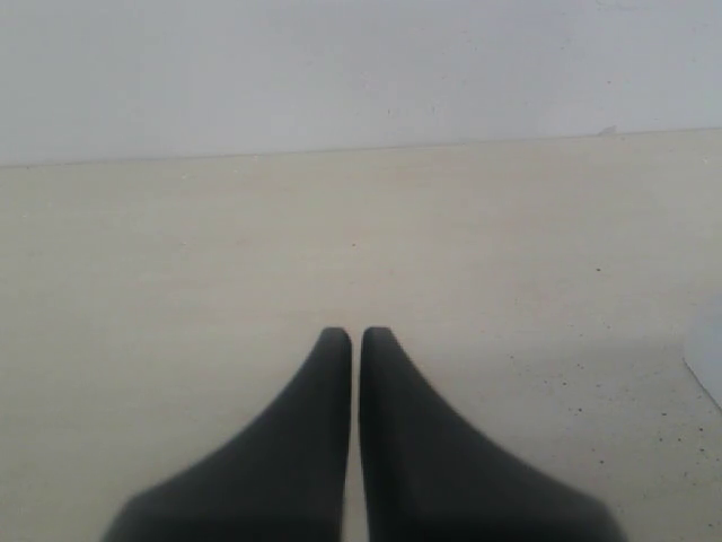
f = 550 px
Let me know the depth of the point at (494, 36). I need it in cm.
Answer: About 60.9 centimetres
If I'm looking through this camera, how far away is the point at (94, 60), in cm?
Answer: About 59.4 centimetres
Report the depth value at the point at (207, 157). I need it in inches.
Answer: About 26.3 inches
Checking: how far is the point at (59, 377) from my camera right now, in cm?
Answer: About 37.0 centimetres
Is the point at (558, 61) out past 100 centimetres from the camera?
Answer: Nope
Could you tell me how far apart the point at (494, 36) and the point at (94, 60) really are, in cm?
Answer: About 43.0 centimetres
